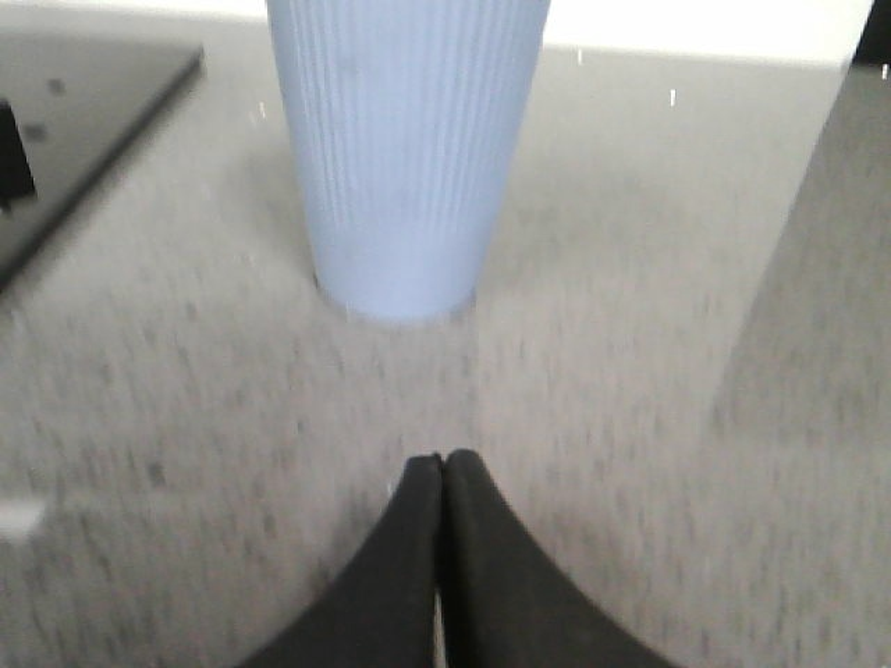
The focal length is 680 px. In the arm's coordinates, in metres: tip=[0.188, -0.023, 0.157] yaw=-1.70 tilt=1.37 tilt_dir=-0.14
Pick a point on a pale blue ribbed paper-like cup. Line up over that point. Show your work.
Pale blue ribbed paper-like cup: at (405, 146)
Going straight down, the gripper lands at: (447, 638)
Error right in the picture ≈ -0.011 m
Error up in the picture ≈ 0.093 m
Picture right, in the arm's axes = (cos(yaw), sin(yaw)) = (cos(-1.70), sin(-1.70)) = (-0.129, -0.992)
Picture up, in the arm's axes = (-sin(yaw), cos(yaw)) = (0.992, -0.129)
Move = error right × picture right + error up × picture up = -0.011 × (-0.129, -0.992) + 0.093 × (0.992, -0.129) = (0.094, -0.001) m
Goal = tip + move = (0.188, -0.023) + (0.094, -0.001) = (0.282, -0.024) m
Length of the move = √(0.094² + (-0.001)²) = 0.094 m
Already lined up (within 0.02 m)? 0.094 ≥ 0.02, so no
